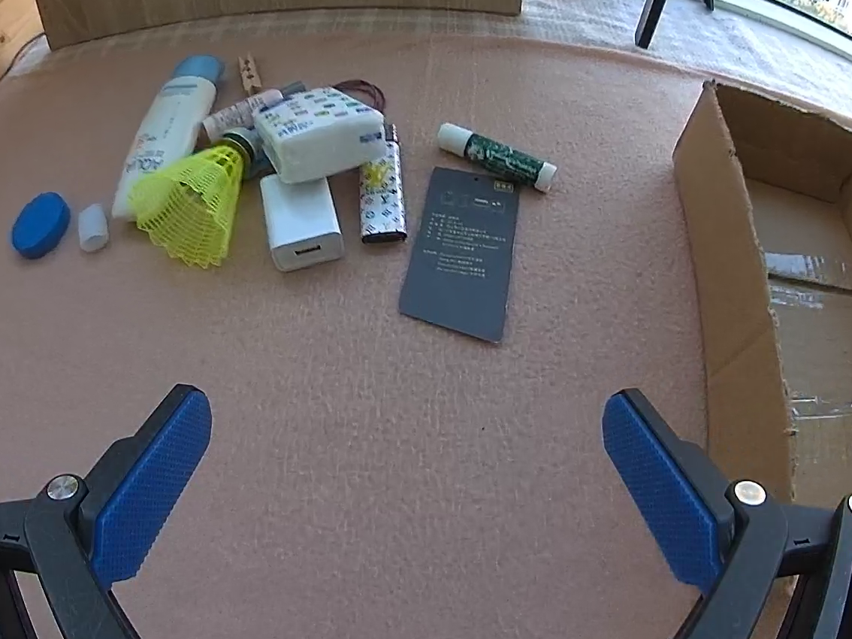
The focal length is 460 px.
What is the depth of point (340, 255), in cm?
22.9
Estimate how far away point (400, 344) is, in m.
0.20
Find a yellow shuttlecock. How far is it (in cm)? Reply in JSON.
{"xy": [183, 204], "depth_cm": 20.5}
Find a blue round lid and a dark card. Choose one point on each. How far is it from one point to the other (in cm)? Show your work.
Blue round lid: at (41, 224), depth ≈ 23.8 cm
Dark card: at (459, 274), depth ≈ 22.2 cm
Gap across the image ≈ 26.9 cm
Depth gap = 23.8 - 22.2 = 1.6 cm
Straight-line distance = √(gap across the image² + depth gap²) = √(26.9² + 1.6²) = 26.9 cm
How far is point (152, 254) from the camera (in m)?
0.24
